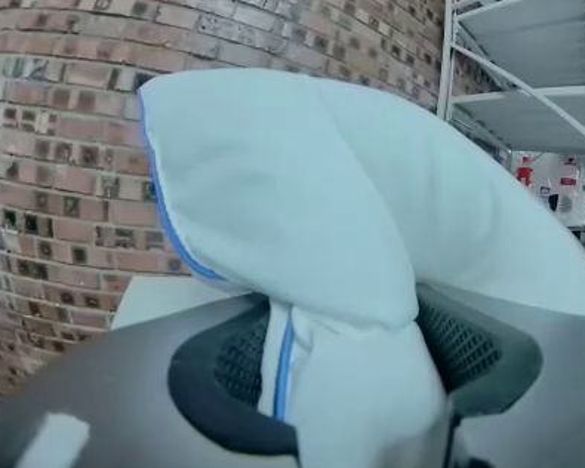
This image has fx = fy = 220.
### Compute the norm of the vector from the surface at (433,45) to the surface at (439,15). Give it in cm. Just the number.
20.2

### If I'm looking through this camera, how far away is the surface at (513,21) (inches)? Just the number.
13.3

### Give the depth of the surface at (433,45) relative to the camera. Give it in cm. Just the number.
60.0

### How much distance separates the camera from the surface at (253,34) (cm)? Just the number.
45.4

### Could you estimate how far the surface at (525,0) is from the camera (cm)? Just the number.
21.7

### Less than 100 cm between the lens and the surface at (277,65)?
Yep

